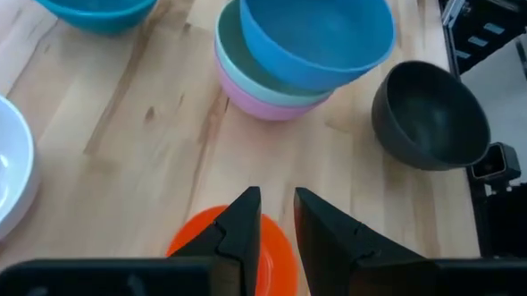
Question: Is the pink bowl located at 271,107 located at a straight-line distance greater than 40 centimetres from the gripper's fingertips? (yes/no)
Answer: no

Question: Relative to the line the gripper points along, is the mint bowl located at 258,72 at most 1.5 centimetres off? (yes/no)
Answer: no

